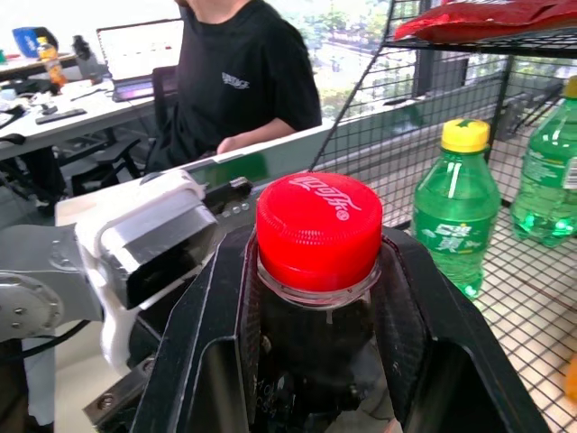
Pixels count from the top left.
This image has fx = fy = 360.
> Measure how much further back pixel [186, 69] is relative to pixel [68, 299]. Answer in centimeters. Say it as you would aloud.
Seventy-one centimetres
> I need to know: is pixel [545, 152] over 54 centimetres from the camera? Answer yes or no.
No
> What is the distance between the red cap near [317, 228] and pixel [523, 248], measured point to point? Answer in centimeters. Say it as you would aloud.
Thirty-six centimetres
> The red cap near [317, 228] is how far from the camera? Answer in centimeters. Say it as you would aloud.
Seven centimetres
